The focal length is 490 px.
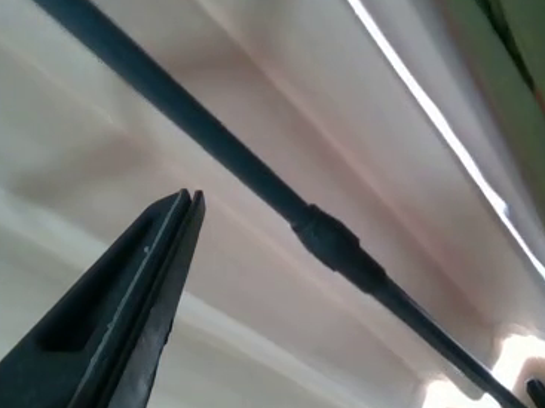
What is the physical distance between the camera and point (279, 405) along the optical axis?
953 mm

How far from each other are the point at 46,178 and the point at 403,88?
1.326 feet

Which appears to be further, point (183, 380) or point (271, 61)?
point (183, 380)

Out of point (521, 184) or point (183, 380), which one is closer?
point (521, 184)

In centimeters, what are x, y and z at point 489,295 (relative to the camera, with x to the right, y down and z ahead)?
(40.7, 17.4, 85.8)

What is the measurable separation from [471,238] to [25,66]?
2.055 ft

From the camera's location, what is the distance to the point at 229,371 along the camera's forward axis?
86.5cm

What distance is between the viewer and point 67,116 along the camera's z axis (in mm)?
546

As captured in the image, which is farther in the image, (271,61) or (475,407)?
(475,407)

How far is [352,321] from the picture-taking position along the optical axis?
856mm

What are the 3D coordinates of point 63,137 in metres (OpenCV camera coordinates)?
(-0.220, -0.070, 0.552)

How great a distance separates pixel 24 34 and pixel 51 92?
58mm

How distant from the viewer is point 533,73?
0.417 meters

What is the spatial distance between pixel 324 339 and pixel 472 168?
40.7 centimetres

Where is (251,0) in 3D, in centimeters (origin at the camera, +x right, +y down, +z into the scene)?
(-2.0, -20.4, 50.2)

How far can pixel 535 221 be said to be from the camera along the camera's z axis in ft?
2.281

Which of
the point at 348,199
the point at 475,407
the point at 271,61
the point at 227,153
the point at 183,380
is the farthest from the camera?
the point at 475,407

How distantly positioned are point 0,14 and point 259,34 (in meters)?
0.238

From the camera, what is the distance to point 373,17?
48.7 cm

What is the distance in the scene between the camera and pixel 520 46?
15.81 inches

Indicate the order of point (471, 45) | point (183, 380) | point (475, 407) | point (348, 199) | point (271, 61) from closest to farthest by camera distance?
point (471, 45) < point (271, 61) < point (348, 199) < point (183, 380) < point (475, 407)

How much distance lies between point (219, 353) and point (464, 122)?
0.549 meters

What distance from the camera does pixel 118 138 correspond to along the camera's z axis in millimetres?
575
